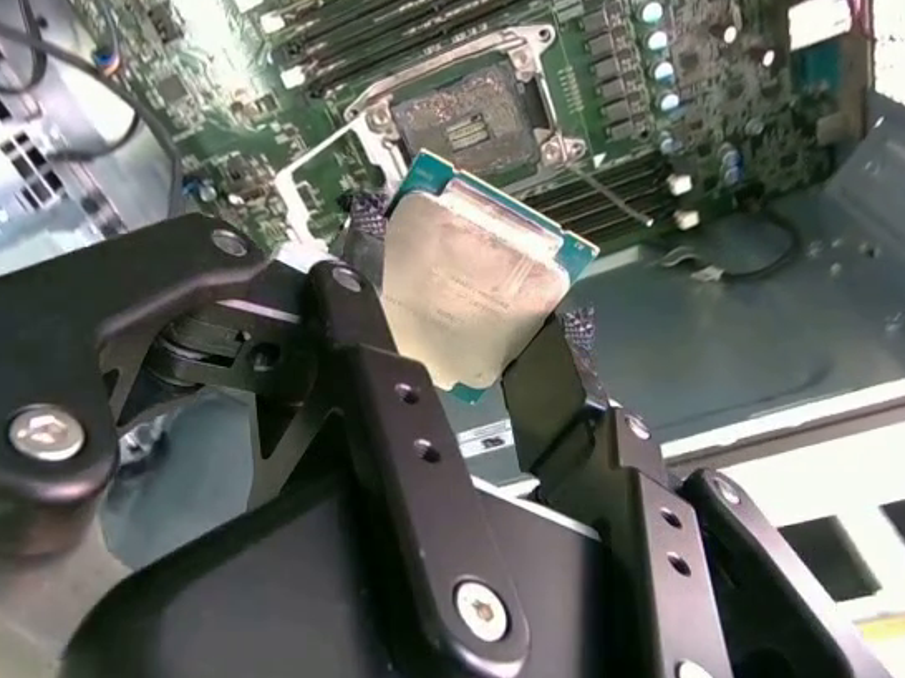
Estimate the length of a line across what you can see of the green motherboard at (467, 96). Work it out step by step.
True size ~ 32.1 cm
Opposite edges: (141, 96), (836, 96)
Size in pixels = 836 - 141 = 695 px
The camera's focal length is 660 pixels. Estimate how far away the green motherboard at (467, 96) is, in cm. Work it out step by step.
Depth = focal length * true size / size in pixels = 660 * 32.1 / 695 = 30.5 cm
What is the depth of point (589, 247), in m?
0.14
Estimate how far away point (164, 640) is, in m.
0.05
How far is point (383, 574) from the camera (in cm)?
6.6
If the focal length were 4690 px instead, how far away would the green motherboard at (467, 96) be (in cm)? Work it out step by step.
Depth = focal length * true size / size in pixels = 4690 * 32.1 / 695 = 216.6 cm
